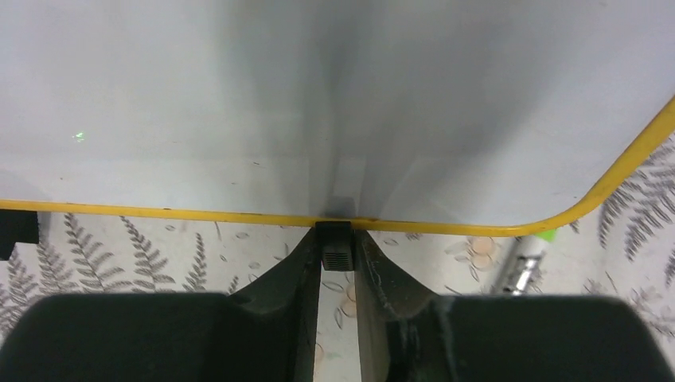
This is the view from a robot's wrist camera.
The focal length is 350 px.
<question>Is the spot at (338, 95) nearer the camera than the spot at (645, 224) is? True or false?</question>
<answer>True</answer>
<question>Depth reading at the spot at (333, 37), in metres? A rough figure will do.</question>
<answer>0.07 meters</answer>
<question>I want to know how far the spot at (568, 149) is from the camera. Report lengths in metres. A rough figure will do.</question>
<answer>0.09 meters</answer>
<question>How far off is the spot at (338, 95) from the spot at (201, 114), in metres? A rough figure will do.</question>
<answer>0.04 meters</answer>
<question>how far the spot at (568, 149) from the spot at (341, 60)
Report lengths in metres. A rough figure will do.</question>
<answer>0.07 meters</answer>
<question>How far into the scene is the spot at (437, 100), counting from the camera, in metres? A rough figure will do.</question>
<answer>0.09 meters</answer>
